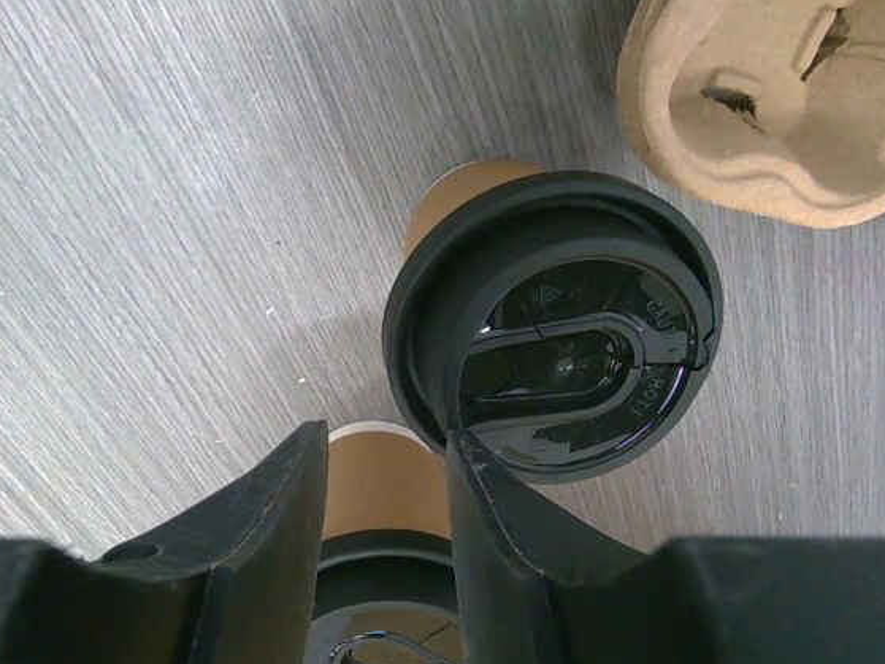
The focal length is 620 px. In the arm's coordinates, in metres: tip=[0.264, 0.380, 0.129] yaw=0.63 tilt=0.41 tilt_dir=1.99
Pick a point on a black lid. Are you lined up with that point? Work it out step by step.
Black lid: at (554, 317)
Going straight down, the gripper lands at: (364, 282)
Gap right in the picture: about 0.041 m
Gap up in the picture: about 0.027 m, ignoring height (the point only appears below the landing spot because of the viewpoint)
Picture right, in the arm's axes = (cos(yaw), sin(yaw)) = (cos(0.63), sin(0.63)) = (0.808, 0.589)
Picture up, in the arm's axes = (-sin(yaw), cos(yaw)) = (-0.589, 0.808)
Move = gap right * picture right + gap up * picture up = 0.041 * (0.808, 0.589) + 0.027 * (-0.589, 0.808) = (0.017, 0.046) m
Goal = tip + move = (0.264, 0.380) + (0.017, 0.046) = (0.281, 0.426) m
Distance to move = sqrt(0.017^2 + 0.046^2) = 0.049 m
Lined up (within 0.02 m)? 0.049 >= 0.02, so no
